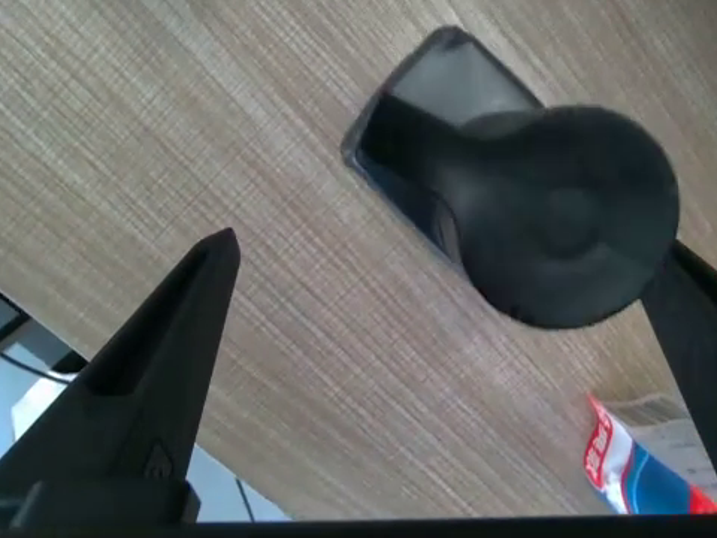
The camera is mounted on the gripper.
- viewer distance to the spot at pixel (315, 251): 192 millimetres
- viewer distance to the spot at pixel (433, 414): 213 millimetres
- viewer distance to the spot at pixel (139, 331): 91 millimetres
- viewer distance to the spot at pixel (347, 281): 195 millimetres
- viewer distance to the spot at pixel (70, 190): 185 millimetres
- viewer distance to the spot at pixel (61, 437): 71 millimetres
